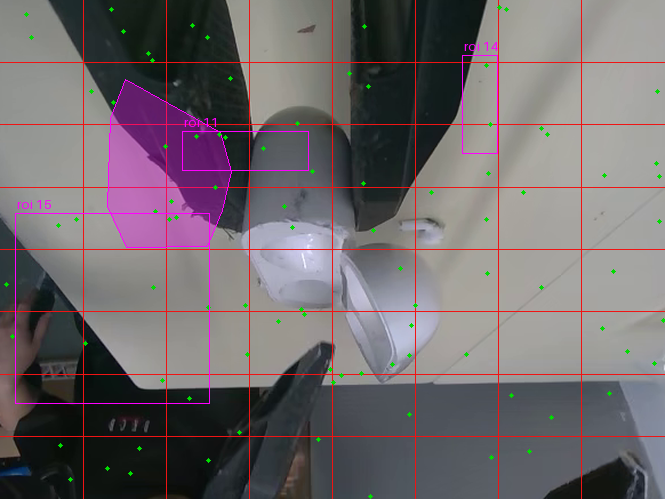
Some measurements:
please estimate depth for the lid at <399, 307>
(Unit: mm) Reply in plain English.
Roughly 79mm.

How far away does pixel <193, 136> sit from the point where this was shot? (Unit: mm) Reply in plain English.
Around 64mm.

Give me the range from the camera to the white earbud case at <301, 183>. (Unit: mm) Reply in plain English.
It's about 75mm away.

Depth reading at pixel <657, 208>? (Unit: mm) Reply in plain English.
About 283mm.

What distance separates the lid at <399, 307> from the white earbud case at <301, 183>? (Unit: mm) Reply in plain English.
That's roughly 28mm.

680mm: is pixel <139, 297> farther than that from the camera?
no

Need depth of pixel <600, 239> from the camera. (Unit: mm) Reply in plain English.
I'd say 312mm.

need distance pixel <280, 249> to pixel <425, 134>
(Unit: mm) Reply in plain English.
Just about 31mm.

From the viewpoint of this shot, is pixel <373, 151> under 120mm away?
yes

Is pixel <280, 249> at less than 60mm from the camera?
no

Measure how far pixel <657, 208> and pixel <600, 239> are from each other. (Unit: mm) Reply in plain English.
I'd say 40mm.

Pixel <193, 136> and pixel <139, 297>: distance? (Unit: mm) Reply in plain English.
That's roughly 318mm.

